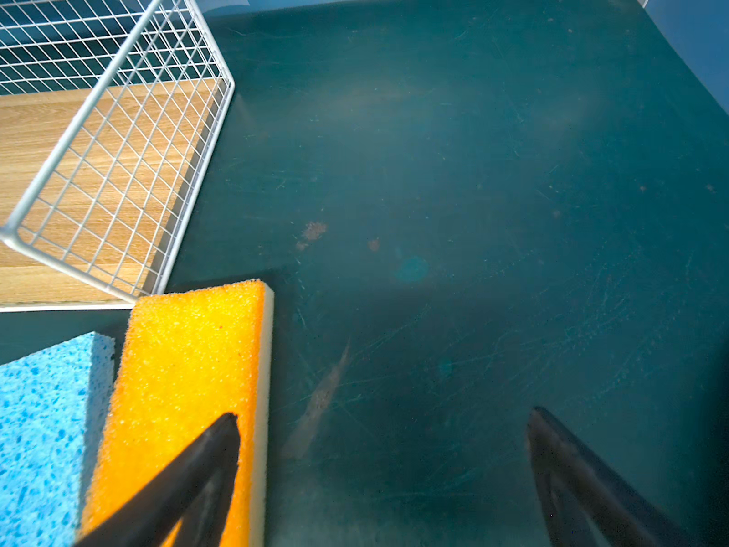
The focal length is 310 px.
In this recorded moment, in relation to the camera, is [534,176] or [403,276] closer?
[403,276]

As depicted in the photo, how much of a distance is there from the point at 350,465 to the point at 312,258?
0.109 meters

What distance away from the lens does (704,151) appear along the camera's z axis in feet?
0.657

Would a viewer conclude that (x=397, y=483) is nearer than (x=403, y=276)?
Yes

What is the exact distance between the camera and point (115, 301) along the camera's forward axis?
0.197 metres

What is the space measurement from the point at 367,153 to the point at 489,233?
0.345 ft

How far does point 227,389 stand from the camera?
15.4 cm

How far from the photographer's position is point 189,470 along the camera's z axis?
0.253ft

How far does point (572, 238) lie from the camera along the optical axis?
0.185 metres

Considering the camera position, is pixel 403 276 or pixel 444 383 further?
pixel 403 276

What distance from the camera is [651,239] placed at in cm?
17.9

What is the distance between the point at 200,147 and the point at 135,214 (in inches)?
2.63

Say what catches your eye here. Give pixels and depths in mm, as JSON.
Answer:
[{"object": "orange sponge", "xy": [187, 379], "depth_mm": 159}]

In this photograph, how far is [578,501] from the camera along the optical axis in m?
0.076

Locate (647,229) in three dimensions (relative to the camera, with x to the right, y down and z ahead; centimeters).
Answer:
(17.5, -2.5, 18.2)

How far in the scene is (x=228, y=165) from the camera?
9.34 inches

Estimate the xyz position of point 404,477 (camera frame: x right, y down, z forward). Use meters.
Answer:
(0.019, 0.088, 0.145)

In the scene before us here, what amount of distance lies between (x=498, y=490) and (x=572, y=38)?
0.340m
